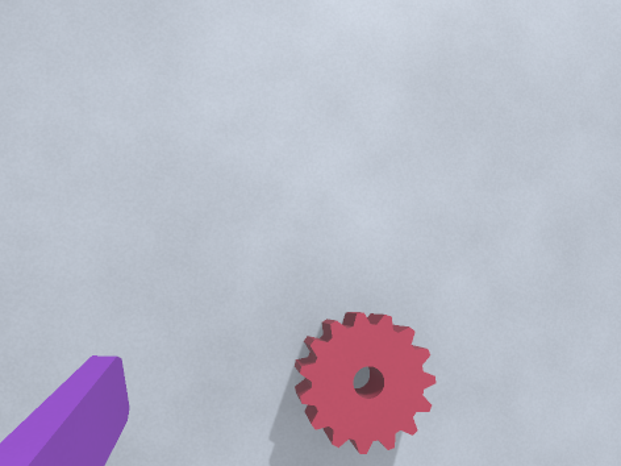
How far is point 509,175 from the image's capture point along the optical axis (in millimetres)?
159

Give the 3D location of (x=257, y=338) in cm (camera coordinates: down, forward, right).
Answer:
(2.8, 14.5, -1.4)

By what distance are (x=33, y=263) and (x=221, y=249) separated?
0.046 meters

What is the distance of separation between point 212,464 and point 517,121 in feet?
0.421

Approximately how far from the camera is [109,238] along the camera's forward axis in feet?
0.473

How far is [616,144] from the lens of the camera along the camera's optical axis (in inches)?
6.46

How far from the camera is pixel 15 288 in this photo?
5.52 inches

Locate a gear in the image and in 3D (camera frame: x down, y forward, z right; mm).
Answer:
(382,390), at (38, 131, 17)

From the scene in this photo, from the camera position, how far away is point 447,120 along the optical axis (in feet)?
0.521

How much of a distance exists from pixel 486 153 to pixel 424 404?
7.5cm

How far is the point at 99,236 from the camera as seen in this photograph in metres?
0.144

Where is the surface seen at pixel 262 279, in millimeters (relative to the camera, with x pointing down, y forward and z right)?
(13, 147, -13)

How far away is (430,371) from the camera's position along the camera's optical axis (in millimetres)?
149

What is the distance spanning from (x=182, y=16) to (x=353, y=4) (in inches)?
1.88

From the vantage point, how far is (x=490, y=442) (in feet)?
0.486
